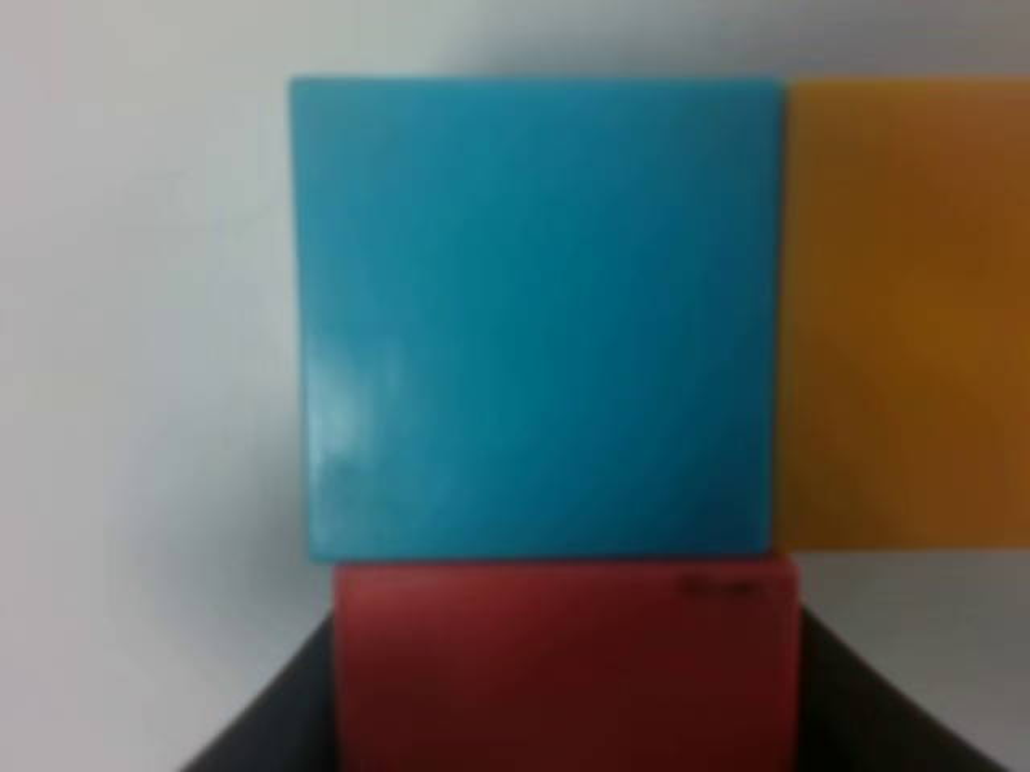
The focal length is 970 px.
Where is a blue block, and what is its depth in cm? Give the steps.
Location: (538, 258)
Edges: (537, 81), (537, 557)
Apparent size = 557 - 81 = 476 px
True size ≈ 4.7 cm
Distance = focal length × true size / apparent size = 970 × 4.7 / 476 = 9.6 cm
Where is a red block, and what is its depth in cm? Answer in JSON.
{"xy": [502, 666], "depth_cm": 10.0}
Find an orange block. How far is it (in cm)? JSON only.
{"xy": [903, 451], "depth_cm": 10.3}
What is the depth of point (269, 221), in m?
0.14
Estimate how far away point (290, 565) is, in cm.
15.0
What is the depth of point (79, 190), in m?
0.14
